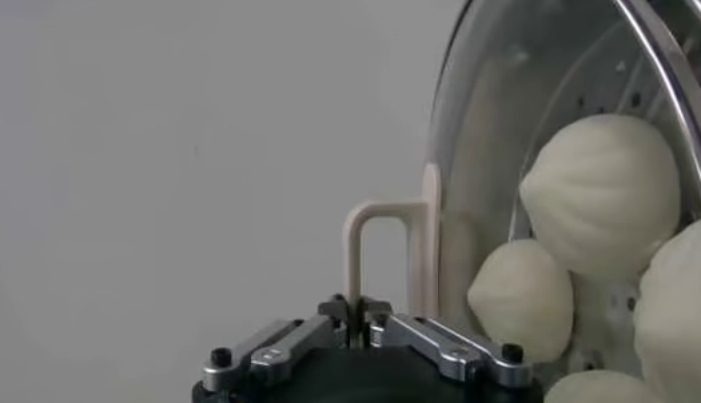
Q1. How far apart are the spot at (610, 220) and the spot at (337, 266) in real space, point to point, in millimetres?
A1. 339

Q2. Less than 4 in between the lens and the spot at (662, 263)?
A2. nope

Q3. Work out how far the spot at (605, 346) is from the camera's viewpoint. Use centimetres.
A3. 25

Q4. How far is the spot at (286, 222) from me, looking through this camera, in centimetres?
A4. 52

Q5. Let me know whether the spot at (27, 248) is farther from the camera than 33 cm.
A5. yep

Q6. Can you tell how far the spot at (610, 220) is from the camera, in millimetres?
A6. 204

